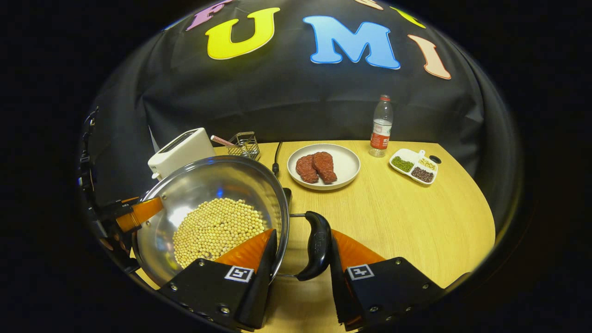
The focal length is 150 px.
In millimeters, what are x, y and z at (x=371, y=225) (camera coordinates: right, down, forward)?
(153, 129, 259)

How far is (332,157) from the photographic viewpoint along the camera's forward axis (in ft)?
1.55

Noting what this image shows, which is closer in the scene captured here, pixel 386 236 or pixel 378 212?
pixel 386 236

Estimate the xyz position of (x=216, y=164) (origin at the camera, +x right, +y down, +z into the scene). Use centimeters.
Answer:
(-13.6, -1.0, 22.4)

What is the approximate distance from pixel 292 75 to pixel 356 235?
0.57 m

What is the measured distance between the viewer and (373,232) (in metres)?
0.24

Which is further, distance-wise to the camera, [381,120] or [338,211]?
[381,120]

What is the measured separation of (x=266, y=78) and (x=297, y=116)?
0.21 meters

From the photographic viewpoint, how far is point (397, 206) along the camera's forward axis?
281 mm

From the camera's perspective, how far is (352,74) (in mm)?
400

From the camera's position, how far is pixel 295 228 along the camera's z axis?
27.7 cm

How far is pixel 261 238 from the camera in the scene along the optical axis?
0.382 feet

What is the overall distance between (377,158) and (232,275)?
50.9 cm

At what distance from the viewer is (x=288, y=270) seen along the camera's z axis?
0.20m

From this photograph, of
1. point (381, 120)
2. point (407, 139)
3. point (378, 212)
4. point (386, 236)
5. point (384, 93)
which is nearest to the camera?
point (386, 236)

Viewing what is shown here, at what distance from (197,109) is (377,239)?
815 mm

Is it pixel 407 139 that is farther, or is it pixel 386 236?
pixel 407 139

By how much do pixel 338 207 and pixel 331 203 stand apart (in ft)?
0.06

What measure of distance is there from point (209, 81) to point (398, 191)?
2.601ft

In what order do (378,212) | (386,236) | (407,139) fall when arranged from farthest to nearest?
1. (407,139)
2. (378,212)
3. (386,236)

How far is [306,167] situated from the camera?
415mm

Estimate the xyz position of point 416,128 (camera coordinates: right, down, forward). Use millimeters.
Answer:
(523, -208, 468)

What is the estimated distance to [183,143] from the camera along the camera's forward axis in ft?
1.00
